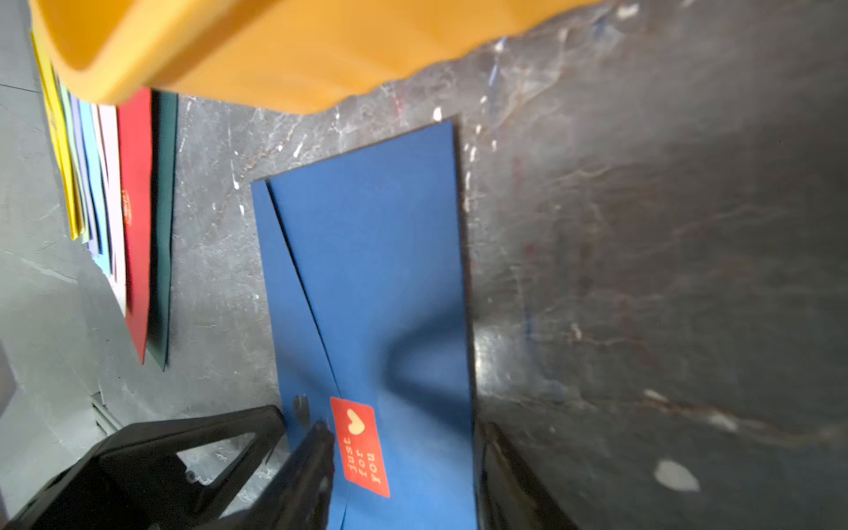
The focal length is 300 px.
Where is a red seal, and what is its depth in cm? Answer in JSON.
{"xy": [361, 448], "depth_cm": 12.9}
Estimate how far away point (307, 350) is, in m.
0.140
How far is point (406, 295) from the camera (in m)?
0.104
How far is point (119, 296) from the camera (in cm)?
28.0
